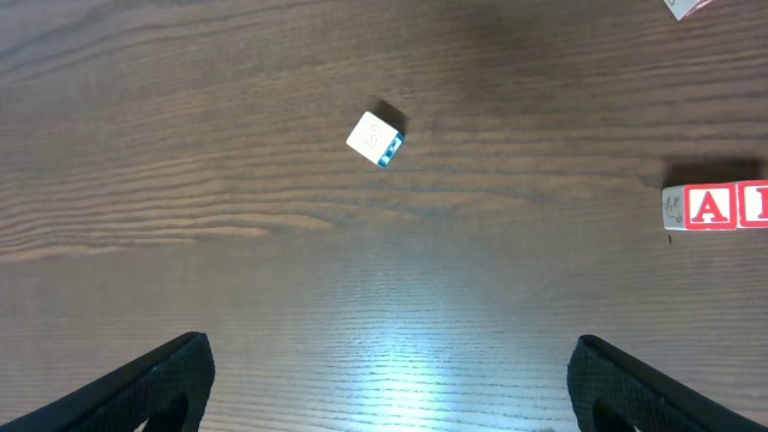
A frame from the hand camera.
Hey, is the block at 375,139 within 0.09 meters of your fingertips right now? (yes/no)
No
